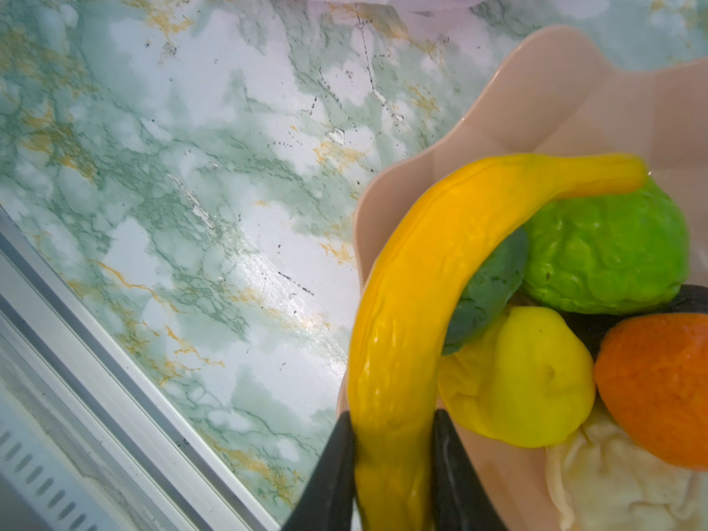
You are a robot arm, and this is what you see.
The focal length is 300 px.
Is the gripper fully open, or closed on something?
The gripper is closed on a long, curved yellow object.
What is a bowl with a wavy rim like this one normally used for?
Holding or serving food
Now find how far the banana at (399, 322) is from the orange fruit at (685, 390). (in millimeters)
100
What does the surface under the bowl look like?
It is a shiny marble-patterned surface in white and green with some gold veins.
How far is the beige fruit at (621, 482) located from the yellow fruit at (525, 382) in millimeters?
59
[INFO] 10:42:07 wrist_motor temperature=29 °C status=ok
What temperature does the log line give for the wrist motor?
The log line gives a wrist motor temperature of 29 °C.
is the spot at (584, 92) behind the orange fruit at (685, 390) depth-wise
yes
Can you tell me which is farther away, the banana at (399, 322) or the beige fruit at (621, 482)?
beige fruit
